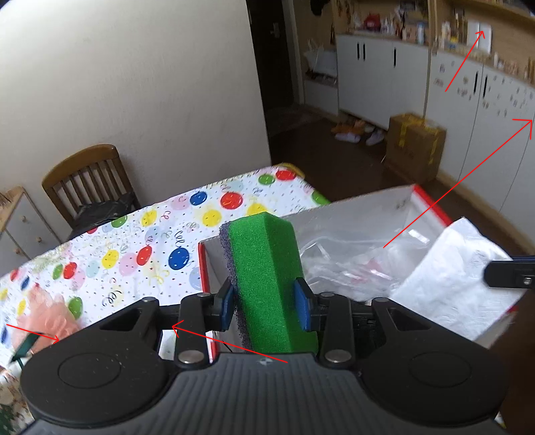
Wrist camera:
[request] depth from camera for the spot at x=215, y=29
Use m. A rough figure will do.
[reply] 0.8m
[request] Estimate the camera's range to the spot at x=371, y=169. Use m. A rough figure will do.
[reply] 1.8m
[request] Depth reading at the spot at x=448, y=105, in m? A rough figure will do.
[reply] 1.2m
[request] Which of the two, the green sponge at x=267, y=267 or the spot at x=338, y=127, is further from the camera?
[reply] the spot at x=338, y=127
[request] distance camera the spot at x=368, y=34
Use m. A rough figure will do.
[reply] 1.6m
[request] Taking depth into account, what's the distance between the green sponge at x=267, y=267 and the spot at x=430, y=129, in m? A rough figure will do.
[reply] 1.8m
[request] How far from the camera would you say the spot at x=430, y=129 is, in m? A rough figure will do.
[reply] 1.3m
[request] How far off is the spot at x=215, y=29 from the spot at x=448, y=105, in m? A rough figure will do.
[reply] 1.5m
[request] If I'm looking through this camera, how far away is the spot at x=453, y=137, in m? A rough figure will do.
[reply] 1.3m
